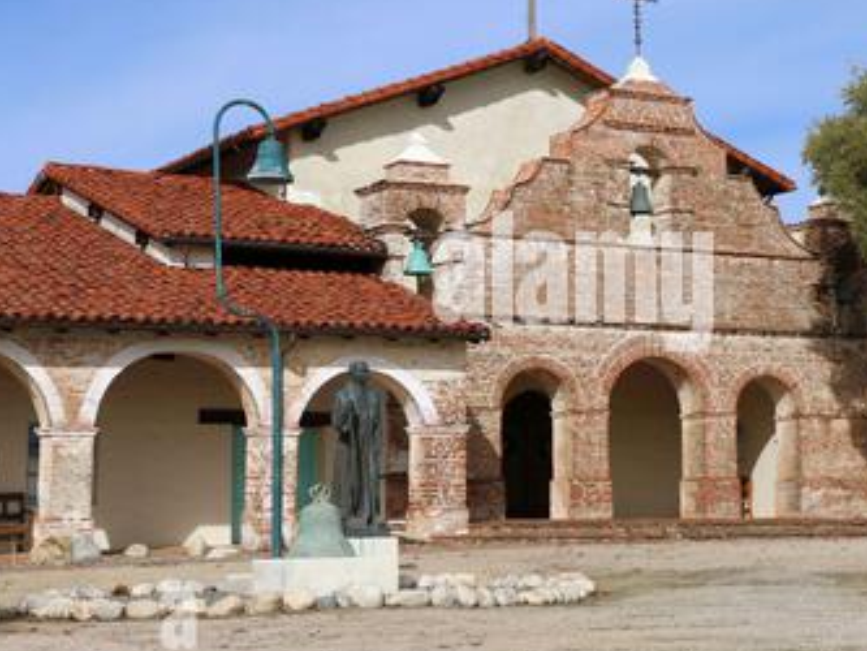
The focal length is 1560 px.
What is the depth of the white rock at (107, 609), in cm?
1369.9
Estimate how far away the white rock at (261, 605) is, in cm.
1430.1
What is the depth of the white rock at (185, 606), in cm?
1399.2
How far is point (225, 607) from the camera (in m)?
14.102
